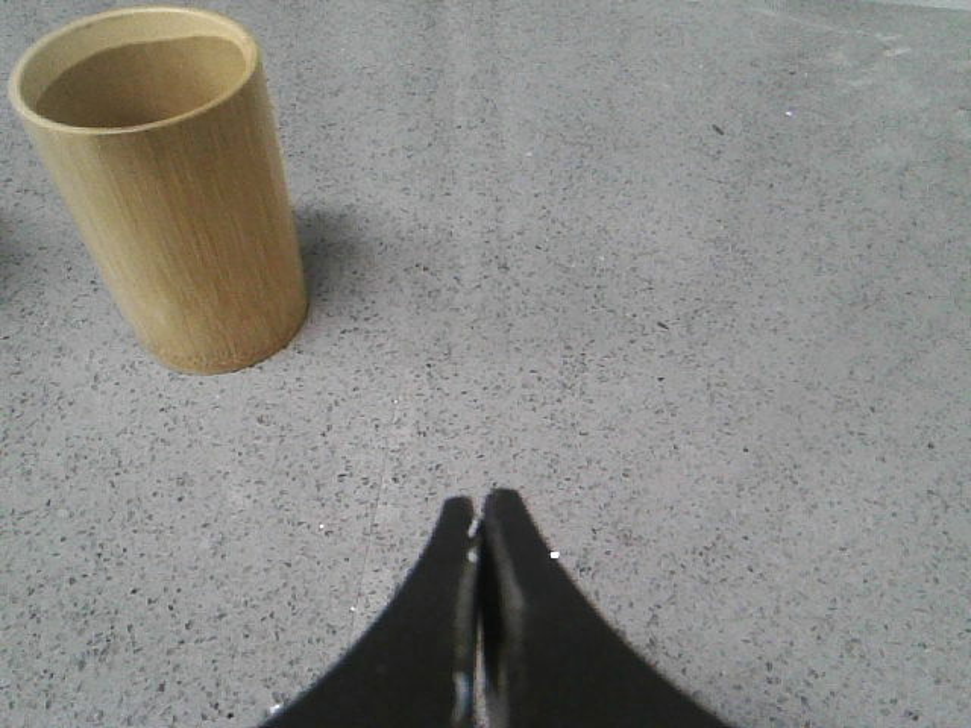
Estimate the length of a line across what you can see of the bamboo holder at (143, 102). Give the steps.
Physical size ≈ 7.8 cm
Edges: (82, 234), (274, 135)
Apparent size = √((274 − 82)² + (234 − 135)²) = 216 px
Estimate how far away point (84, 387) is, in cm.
32.7
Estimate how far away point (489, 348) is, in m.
0.352
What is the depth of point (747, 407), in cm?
33.7
